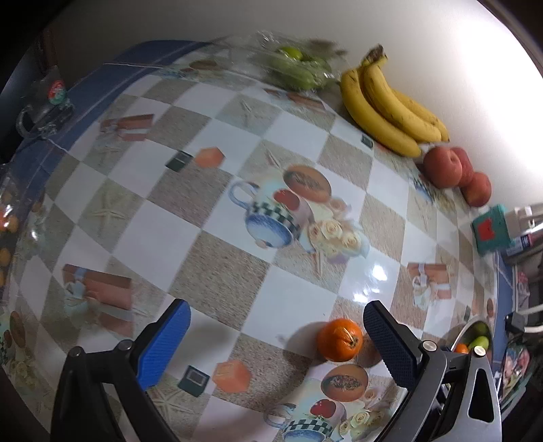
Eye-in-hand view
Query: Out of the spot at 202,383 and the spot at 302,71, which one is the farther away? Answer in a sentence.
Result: Seen from the camera, of the spot at 202,383 and the spot at 302,71 the further one is the spot at 302,71.
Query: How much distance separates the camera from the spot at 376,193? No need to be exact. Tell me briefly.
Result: The depth of the spot at 376,193 is 226 mm.
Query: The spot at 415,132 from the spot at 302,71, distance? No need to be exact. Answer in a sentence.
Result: A straight line from the spot at 415,132 to the spot at 302,71 would be 191 mm long.
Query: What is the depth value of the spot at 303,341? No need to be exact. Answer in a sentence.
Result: The z-distance from the camera to the spot at 303,341 is 161 mm.
